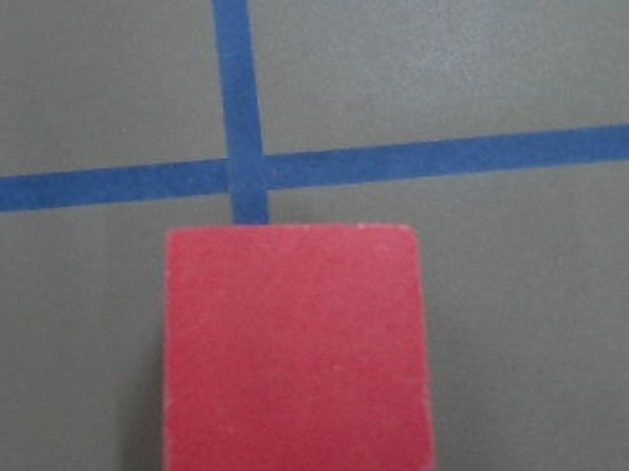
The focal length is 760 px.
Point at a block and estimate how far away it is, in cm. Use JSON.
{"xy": [296, 379], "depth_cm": 14.4}
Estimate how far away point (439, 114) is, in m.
0.208
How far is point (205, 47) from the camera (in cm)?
21.7
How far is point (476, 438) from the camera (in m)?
0.188
